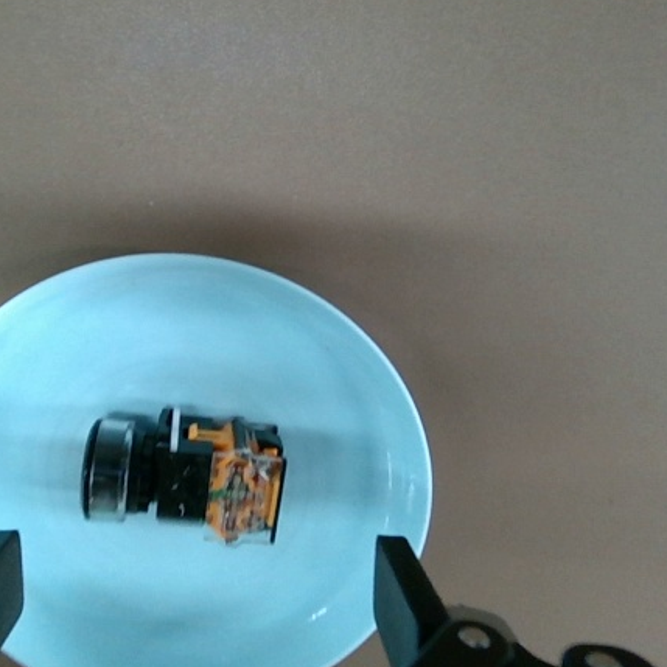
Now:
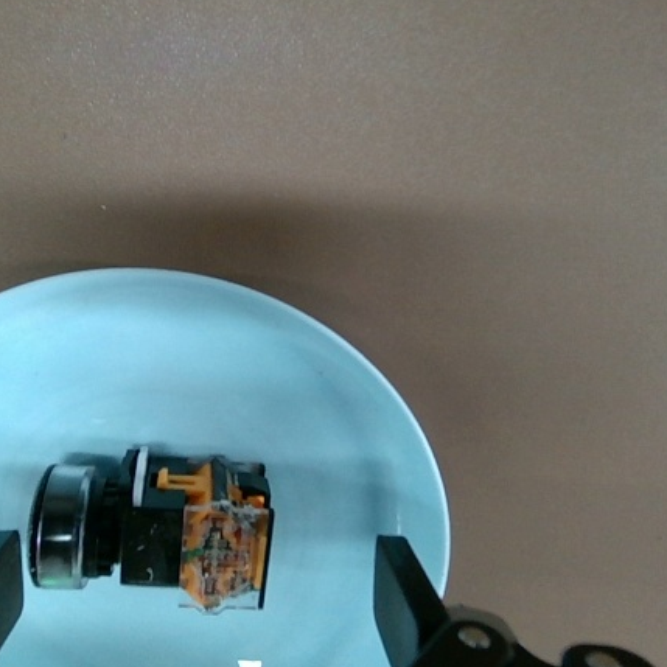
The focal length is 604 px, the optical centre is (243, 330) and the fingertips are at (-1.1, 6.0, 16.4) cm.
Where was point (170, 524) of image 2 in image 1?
[200, 467]
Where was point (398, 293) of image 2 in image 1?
[397, 285]
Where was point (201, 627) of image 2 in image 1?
[221, 559]
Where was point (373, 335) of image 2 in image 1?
[376, 319]
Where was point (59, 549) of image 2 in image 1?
[108, 486]
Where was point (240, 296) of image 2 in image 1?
[263, 279]
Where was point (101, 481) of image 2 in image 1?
[142, 433]
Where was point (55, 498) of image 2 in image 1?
[104, 446]
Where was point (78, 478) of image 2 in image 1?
[122, 430]
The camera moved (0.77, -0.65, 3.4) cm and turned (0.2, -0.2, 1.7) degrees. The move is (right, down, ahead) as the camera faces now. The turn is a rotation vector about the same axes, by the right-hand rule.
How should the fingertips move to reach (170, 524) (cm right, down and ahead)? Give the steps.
Match in image 1: (200, 467)
Lens distortion: small
Corrected for the turn = (200, 467) rotated by (-0.2, 0.2, -1.7) degrees = (206, 470)
Disparity in y = 470 - 524 = -54 px
Pixels from centre = 470 - 330 = 140 px
Depth = (focal length * move down - pixels from centre * move ahead) / disparity = (604 * (-0.65) - 140 * 3.4) / (-54) = (-392.6 - 476) / (-54) = -868.6 / (-54) = 16.1 cm
Right of the camera = (x - centre x) * depth / focal length = (170 - 243) * 16.1 / 604 = -1.9 cm
Down from the camera = (y - centre y) * depth / focal length = (524 - 330) * 16.1 / 604 = 5.2 cm
Offset = (right, down, depth) - fingertips = (-1.9, 5.2, 16.1) - (-1.1, 6.0, 16.4) = (-0.8, -0.8, -0.3) cm
Between the fingers? yes
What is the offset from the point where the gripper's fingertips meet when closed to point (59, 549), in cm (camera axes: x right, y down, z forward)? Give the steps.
Match in image 1: (108, 486)
Lens distortion: small
Corrected for the turn = (108, 486) rotated by (-0.2, 0.2, -1.7) degrees = (115, 492)
Disparity in y = 492 - 549 = -57 px
Pixels from centre = 492 - 330 = 162 px
Depth = (focal length * move down - pixels from centre * move ahead) / disparity = (604 * (-0.65) - 162 * 3.4) / (-57) = (-392.6 - 550.8) / (-57) = -943.4 / (-57) = 16.6 cm
Right of the camera = (x - centre x) * depth / focal length = (59 - 243) * 16.6 / 604 = -5.1 cm
Down from the camera = (y - centre y) * depth / focal length = (549 - 330) * 16.6 / 604 = 6.0 cm
Offset = (right, down, depth) - fingertips = (-5.1, 6.0, 16.6) - (-1.1, 6.0, 16.4) = (-4.0, 0.0, 0.2) cm
Between the fingers? maybe
